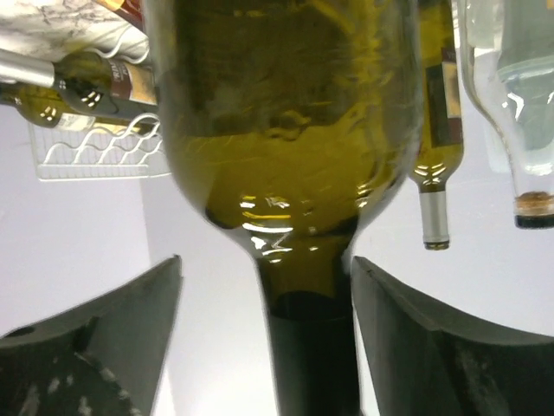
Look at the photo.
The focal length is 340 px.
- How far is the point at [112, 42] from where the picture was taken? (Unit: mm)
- Approx. 408 mm.
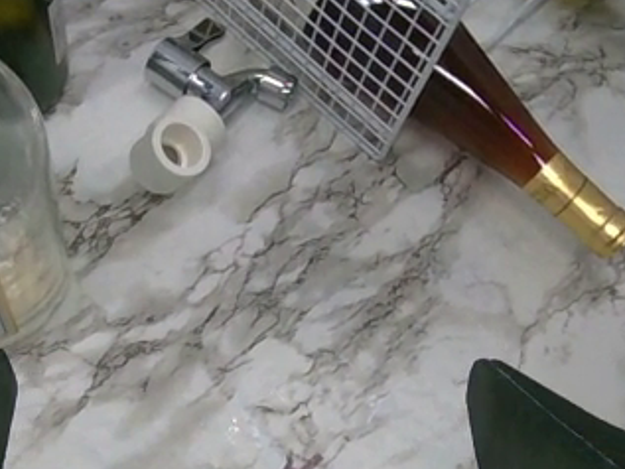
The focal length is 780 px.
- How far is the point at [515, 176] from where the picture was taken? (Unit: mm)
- Approx. 454 mm.
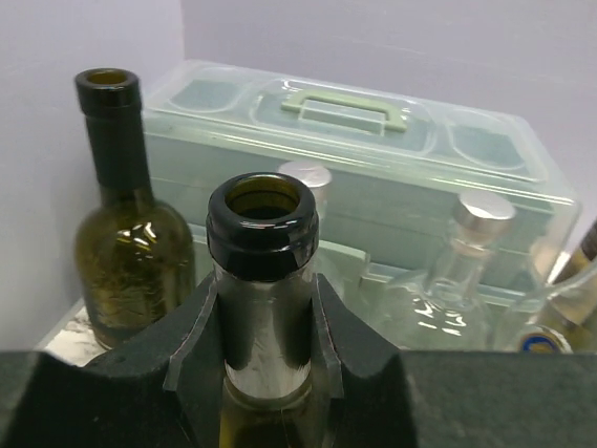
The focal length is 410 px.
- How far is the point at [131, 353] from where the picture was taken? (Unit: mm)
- Approx. 75 mm.
